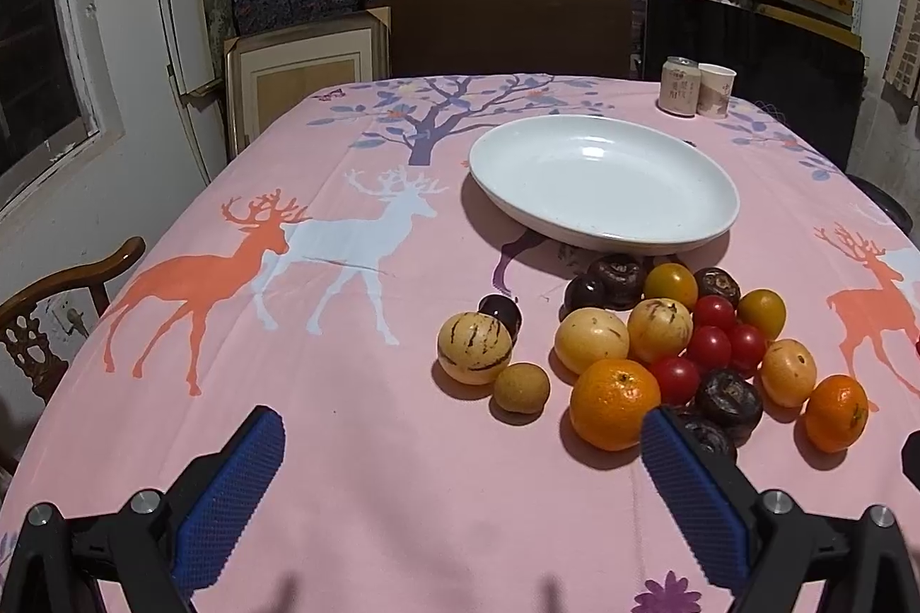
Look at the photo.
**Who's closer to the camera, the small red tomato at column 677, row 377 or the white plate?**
the small red tomato

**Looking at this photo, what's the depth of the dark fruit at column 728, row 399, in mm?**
197 millimeters

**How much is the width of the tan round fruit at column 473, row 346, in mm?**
40 millimeters

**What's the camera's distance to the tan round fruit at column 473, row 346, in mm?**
224 millimeters

